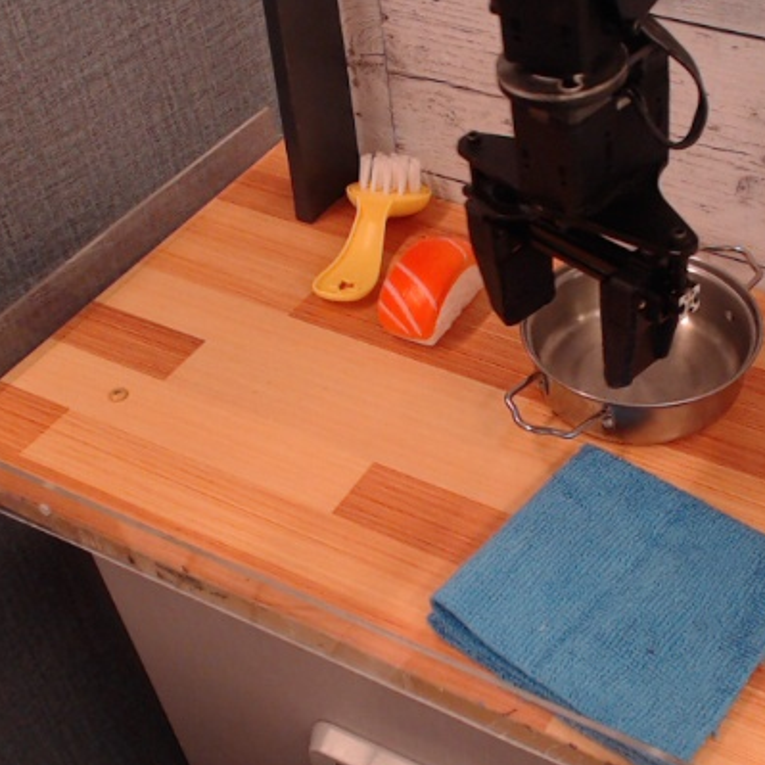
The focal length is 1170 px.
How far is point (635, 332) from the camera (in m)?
0.38
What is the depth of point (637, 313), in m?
0.37
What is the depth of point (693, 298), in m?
0.38
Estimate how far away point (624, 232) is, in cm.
36.4
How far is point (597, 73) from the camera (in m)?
0.34
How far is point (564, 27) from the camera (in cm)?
32.8
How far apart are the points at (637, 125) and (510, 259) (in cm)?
7.6
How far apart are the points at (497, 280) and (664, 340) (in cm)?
6.5
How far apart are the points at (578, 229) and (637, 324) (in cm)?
4.3
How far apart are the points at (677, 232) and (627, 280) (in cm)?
2.2
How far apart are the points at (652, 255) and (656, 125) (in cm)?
4.3
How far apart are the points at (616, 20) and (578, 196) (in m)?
0.06
